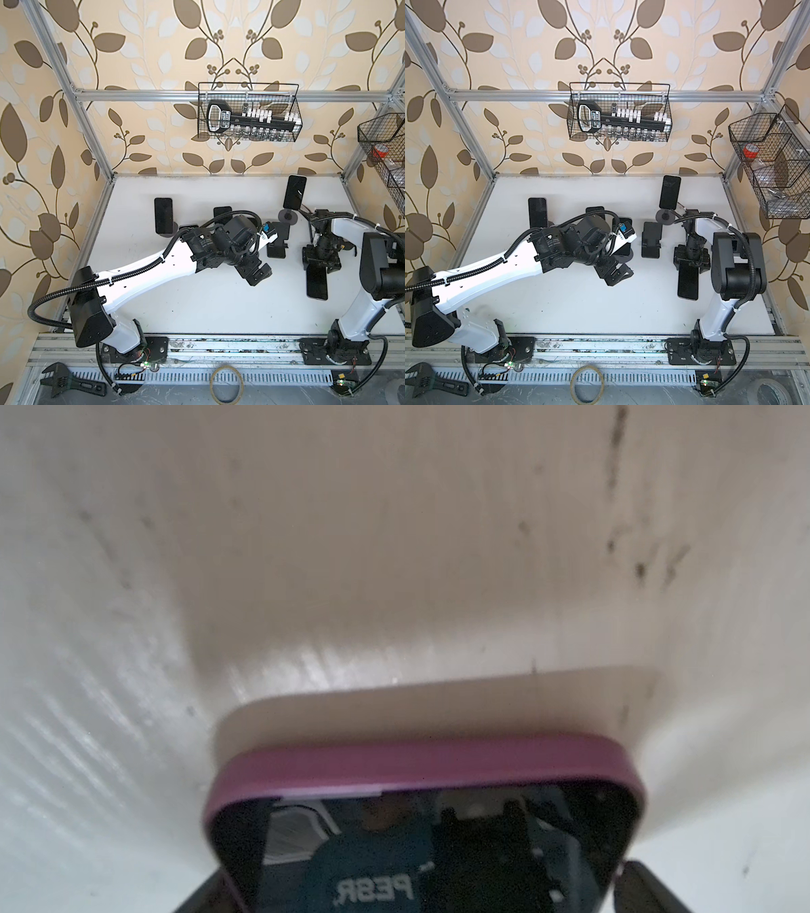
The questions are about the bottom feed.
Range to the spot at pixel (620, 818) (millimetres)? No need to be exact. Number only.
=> 74
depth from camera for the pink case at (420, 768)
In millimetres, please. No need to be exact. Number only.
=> 69
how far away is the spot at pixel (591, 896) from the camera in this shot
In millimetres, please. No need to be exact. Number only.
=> 87
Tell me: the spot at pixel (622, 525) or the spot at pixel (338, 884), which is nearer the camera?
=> spot at pixel (622, 525)
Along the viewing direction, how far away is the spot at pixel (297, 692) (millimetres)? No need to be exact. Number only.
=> 71
